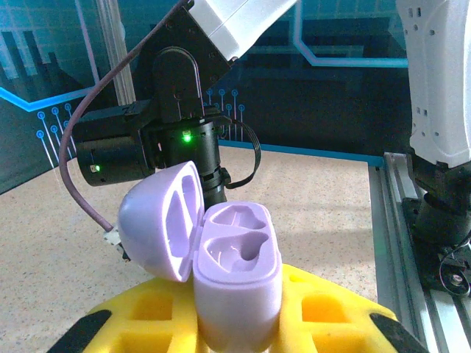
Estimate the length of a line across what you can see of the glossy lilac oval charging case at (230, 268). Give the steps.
Real size ≈ 4.6 cm
Endpoints: (147, 177), (277, 321)
Apparent size = √((277 − 147)² + (321 − 177)²) = 194 px
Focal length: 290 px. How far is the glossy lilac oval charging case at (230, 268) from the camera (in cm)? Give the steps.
Depth = focal length × real size / apparent size = 290 × 4.6 / 194 = 6.9 cm
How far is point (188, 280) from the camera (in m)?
0.074
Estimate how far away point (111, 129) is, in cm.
25.2
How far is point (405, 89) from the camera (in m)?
0.615
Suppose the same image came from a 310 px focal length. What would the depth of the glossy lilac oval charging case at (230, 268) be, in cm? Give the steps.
Depth = focal length × real size / apparent size = 310 × 4.6 / 194 = 7.4 cm
